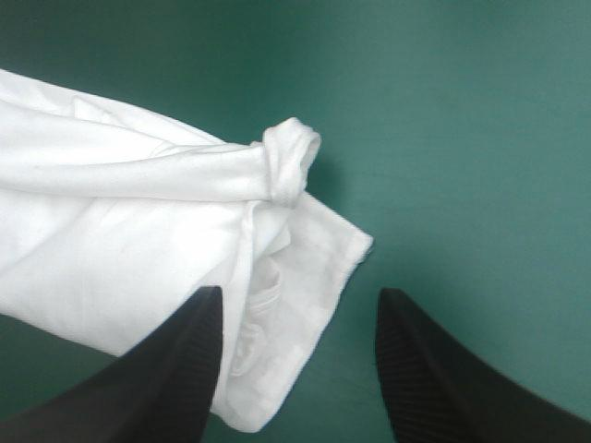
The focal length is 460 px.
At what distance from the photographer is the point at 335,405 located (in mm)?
236

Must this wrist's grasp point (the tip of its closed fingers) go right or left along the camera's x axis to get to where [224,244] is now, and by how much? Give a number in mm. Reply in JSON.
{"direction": "left", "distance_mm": 39}

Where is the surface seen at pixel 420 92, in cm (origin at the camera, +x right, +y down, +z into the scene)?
(7.0, -5.9, 25.3)

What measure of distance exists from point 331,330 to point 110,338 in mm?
124

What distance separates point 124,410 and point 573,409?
0.218m

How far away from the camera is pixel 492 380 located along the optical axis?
78mm

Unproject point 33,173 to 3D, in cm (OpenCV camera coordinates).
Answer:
(-16.6, -1.7, 29.3)

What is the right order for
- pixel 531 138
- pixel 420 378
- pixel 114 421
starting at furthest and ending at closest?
pixel 531 138, pixel 420 378, pixel 114 421

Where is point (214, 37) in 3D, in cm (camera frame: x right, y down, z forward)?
(-5.0, -10.3, 29.0)

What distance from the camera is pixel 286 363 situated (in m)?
0.249

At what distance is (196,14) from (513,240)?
232 mm

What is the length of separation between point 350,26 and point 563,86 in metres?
0.119

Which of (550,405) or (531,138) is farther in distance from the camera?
(531,138)

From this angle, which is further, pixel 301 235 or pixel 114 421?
pixel 301 235

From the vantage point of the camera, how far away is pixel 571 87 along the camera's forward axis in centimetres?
23.5

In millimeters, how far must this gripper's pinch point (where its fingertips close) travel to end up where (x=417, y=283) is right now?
130

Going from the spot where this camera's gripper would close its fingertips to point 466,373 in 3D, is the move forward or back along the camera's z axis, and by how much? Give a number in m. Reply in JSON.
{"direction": "back", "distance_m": 0.043}

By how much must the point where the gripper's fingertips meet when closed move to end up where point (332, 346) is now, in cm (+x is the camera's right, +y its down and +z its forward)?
(1.9, 4.5, 11.9)

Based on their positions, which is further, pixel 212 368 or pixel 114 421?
pixel 212 368

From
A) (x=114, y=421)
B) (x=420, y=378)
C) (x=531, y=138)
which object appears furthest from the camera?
(x=531, y=138)

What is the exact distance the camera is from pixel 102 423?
62 mm

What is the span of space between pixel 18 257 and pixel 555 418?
12.24 inches

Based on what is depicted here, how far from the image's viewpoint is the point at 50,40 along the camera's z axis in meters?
0.320

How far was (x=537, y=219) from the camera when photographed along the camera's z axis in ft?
0.743

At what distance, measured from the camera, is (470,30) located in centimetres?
25.3

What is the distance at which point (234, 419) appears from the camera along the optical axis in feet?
0.789

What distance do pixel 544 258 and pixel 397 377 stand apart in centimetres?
15.7
